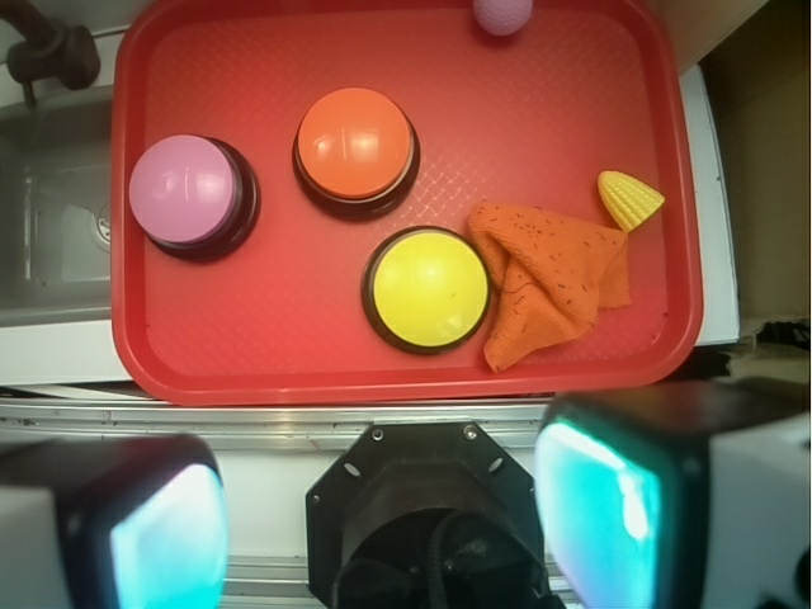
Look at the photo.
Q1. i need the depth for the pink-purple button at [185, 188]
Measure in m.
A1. ~0.266 m.

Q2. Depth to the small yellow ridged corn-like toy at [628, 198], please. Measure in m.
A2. ~0.274 m.

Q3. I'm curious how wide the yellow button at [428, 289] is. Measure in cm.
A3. ~8.1 cm.

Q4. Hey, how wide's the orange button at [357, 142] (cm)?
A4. ~7.8 cm.

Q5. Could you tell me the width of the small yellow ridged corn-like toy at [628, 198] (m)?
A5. ~0.029 m.

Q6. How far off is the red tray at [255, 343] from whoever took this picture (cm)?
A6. ~29.1 cm.

